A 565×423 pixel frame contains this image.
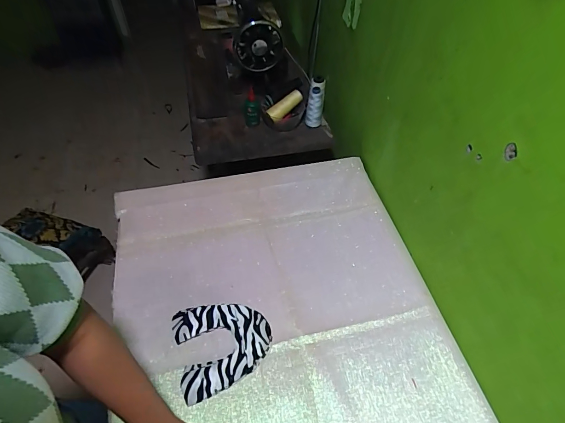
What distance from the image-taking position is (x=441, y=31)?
0.598m

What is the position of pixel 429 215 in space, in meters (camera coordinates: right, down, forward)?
(0.282, 0.008, 0.671)

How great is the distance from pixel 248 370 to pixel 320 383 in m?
0.124

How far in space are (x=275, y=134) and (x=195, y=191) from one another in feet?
1.005

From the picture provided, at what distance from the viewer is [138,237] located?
75.8 centimetres

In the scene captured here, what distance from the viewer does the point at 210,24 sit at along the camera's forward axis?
1.420 meters

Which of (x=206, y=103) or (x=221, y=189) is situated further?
(x=206, y=103)

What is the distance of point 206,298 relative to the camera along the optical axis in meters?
0.674

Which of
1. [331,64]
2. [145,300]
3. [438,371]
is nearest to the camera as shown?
[438,371]

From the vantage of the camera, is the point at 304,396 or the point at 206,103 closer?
the point at 304,396

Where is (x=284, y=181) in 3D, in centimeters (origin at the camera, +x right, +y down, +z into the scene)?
(0.4, -7.5, 87.8)

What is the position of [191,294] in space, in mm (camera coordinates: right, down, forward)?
(-179, 163, 684)

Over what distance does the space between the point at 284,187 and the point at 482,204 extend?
0.458 metres

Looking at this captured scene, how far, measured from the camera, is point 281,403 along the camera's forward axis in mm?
571

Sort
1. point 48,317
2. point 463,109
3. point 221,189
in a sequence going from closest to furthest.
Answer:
point 48,317, point 463,109, point 221,189

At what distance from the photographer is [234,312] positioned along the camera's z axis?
653mm

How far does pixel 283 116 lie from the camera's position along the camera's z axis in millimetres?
993

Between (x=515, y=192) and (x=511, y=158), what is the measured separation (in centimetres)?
4.5

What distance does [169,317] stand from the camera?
65.9cm

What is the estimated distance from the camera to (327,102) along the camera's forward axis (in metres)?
1.080

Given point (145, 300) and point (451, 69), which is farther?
point (145, 300)

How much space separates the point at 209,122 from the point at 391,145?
55.3 cm

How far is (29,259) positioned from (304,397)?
0.464 m
